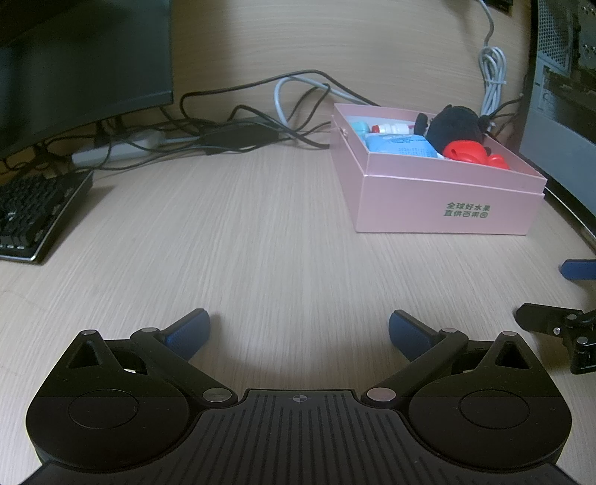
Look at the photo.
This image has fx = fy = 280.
Determine whether pixel column 333, row 365 is located at a distance greater than 30 cm from the camera.
Options: No | Yes
No
depth from camera for pixel column 426, row 339
Options: 13.7 cm | 9.6 cm | 19.8 cm | 28.5 cm
9.6 cm
Kindly provide the distance between pixel column 146, row 280 and pixel column 426, row 339.
Options: 9.0 cm | 17.2 cm
17.2 cm
